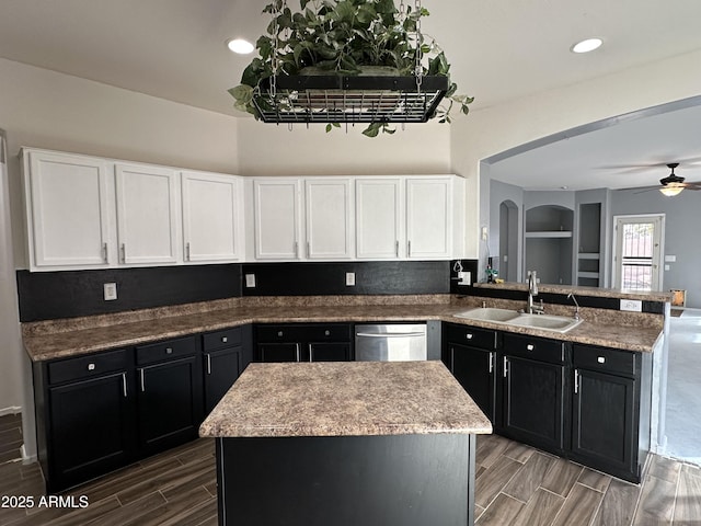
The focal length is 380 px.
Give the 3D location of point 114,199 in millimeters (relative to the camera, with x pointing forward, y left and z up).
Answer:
(2799, 1739, 464)

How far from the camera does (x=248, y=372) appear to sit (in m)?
1.88

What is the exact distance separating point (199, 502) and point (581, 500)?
2.29 metres

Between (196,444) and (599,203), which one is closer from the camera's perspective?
(196,444)

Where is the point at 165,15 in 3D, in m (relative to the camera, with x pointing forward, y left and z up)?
(2.09, 1.01, 1.36)

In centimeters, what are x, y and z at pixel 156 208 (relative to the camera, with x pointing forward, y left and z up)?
(301, 154, 43)

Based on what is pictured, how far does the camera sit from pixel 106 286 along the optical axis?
9.83 feet

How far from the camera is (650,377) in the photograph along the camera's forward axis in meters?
2.55

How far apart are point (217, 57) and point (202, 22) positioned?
42 cm

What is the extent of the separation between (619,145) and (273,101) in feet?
16.6

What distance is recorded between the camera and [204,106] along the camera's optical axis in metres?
3.46

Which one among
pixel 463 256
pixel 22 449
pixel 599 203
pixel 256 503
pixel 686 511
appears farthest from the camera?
pixel 599 203

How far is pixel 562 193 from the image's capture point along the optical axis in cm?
884

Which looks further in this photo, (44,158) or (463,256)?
(463,256)

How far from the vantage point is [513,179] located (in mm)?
7125

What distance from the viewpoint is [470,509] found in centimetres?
140

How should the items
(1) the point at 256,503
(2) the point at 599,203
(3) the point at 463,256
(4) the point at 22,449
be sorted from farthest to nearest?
(2) the point at 599,203 > (3) the point at 463,256 > (4) the point at 22,449 > (1) the point at 256,503

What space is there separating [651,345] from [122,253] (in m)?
3.63

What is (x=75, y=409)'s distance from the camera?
2.38 metres

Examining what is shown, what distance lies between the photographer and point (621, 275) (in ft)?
29.3

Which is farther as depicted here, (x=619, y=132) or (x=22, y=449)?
(x=619, y=132)

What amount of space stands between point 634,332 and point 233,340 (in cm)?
298

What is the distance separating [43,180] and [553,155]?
5639 millimetres
